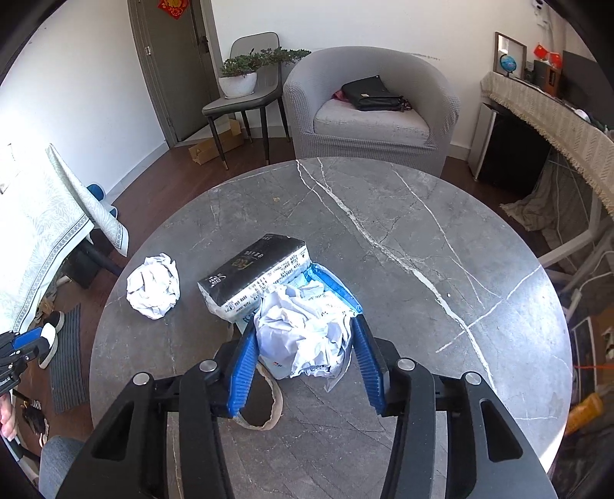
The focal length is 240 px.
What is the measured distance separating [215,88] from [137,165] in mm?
1292

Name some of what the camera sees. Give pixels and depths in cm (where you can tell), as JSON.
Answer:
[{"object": "crumpled white paper", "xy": [303, 334], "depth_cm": 9.8}, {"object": "black tissue pack", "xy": [255, 275], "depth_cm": 14.0}, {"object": "paper ball", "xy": [154, 286], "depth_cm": 15.7}, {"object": "blue-edged wrapper", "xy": [338, 288]}, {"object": "cardboard tape ring", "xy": [261, 407]}]

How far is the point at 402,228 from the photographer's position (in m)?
0.212

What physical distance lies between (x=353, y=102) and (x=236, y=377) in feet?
3.833

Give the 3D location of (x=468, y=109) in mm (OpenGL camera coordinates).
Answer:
(1003, 924, -972)

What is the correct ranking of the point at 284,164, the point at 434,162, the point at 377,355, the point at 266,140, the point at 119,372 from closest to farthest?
1. the point at 377,355
2. the point at 119,372
3. the point at 284,164
4. the point at 434,162
5. the point at 266,140

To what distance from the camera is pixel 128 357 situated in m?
0.150

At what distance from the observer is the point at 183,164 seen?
1539 mm

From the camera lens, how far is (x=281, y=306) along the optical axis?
0.113 meters

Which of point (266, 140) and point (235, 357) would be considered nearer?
point (235, 357)

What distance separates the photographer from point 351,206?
0.237m

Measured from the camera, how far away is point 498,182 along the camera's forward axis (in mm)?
1032

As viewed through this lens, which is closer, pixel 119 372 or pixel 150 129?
pixel 119 372

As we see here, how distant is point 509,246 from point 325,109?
38.04 inches

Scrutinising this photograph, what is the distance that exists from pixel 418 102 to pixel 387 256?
105.0 cm

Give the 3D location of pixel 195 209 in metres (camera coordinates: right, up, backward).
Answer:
(-0.136, 0.061, -0.263)

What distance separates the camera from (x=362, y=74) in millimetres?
969

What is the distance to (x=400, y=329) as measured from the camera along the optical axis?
6.03 inches
